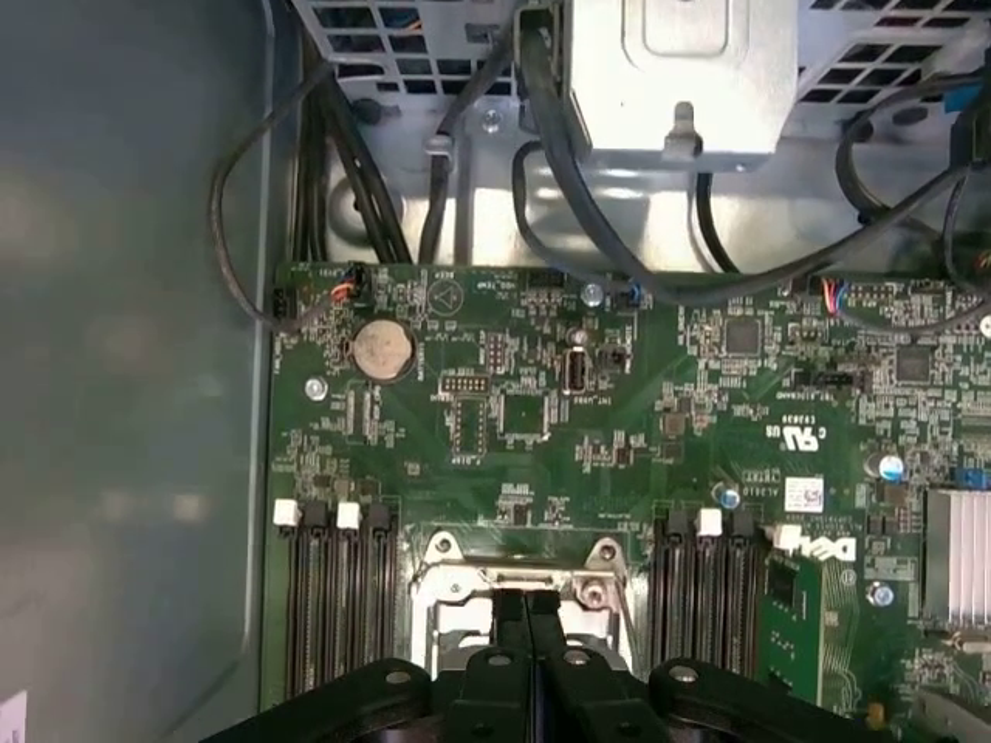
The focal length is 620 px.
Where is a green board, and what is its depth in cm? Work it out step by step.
Pixel: (545, 421)
Endpoints: (270, 466), (924, 511)
Size in pixels = √((924 − 270)² + (511 − 466)²) = 656 px
Physical size ≈ 22.4 cm
Depth = focal length × physical size / size in pixels = 620 × 22.4 / 656 = 21.2 cm
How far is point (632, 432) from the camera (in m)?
0.210
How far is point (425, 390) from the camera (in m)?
0.212
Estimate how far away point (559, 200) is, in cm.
22.6
